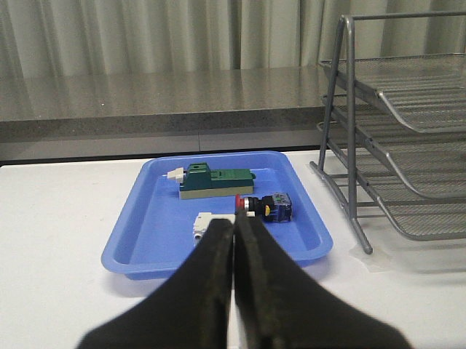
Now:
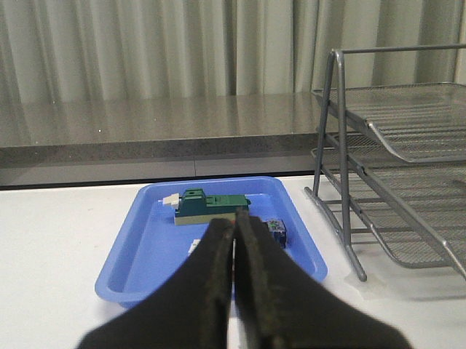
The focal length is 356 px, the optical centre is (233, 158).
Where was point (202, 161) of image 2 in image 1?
[206, 136]
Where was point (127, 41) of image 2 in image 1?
[129, 13]
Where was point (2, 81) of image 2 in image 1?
[3, 56]
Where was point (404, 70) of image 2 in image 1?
[414, 42]
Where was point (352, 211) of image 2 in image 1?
[358, 185]
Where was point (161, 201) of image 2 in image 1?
[165, 176]
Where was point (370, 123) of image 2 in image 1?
[380, 93]
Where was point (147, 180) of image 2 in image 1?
[151, 155]
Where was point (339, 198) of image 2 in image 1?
[345, 172]
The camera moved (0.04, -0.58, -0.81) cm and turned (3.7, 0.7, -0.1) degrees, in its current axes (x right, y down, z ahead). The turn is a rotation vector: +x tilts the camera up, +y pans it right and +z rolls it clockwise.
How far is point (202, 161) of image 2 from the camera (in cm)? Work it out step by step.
Same point in image 1: (206, 136)
Lens distortion: small
With the camera's turn undone = (206, 136) rotated by (-3.7, -0.7, 0.1) degrees = (202, 159)
Shift in y = 159 − 161 = -2 px, too small to triangulate
Depth ≈ 75.8 cm
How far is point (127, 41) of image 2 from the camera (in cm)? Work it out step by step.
Same point in image 1: (129, 13)
Lens distortion: small
With the camera's turn undone = (129, 13) rotated by (-3.7, -0.7, 0.1) degrees = (127, 39)
Shift in y = 39 − 41 = -2 px, too small to triangulate
Depth ≈ 127.8 cm
